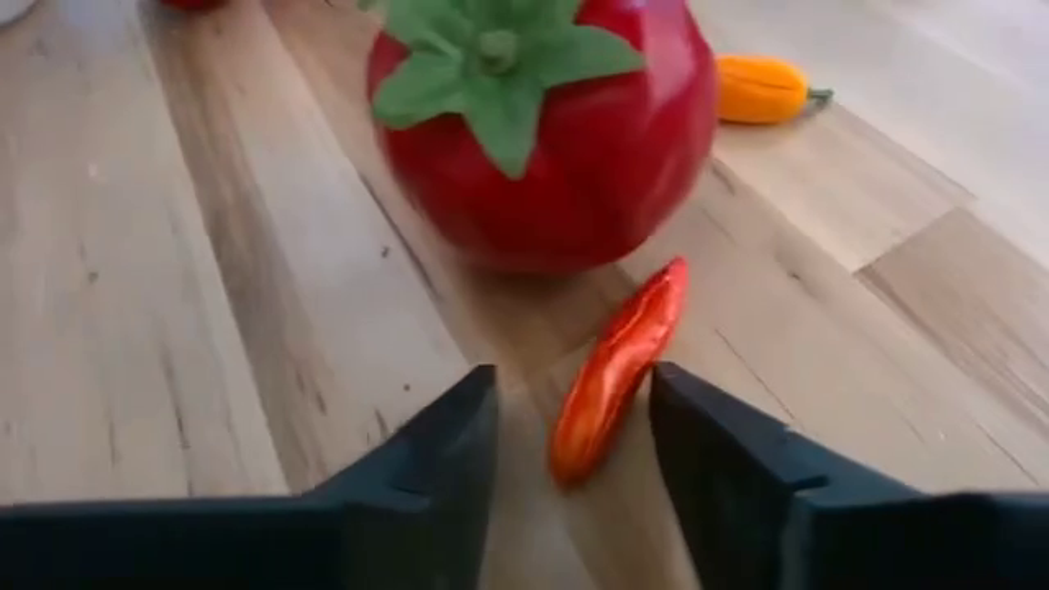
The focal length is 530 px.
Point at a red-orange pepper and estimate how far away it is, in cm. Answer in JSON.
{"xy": [640, 330], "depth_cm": 11.1}
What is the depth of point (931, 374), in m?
0.110
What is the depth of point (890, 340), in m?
0.115
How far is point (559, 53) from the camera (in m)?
0.080
